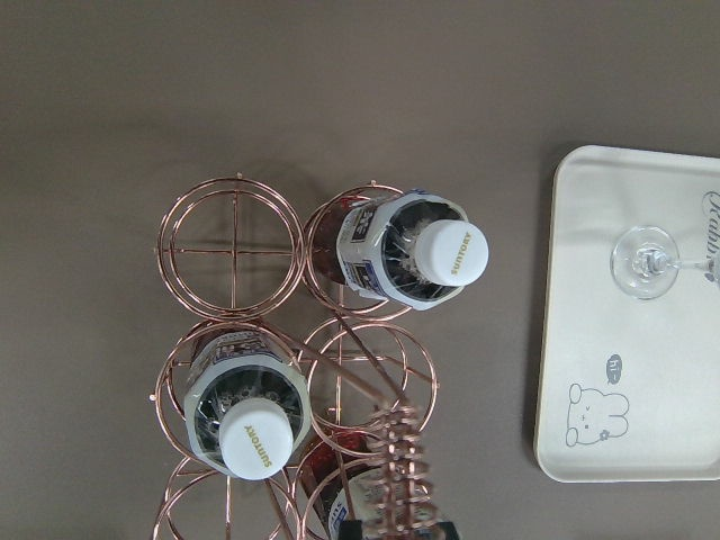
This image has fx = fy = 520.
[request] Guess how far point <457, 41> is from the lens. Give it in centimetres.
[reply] 45.5 cm
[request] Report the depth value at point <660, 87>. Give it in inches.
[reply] 19.2 in
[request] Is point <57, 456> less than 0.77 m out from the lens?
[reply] yes
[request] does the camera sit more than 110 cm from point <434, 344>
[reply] no
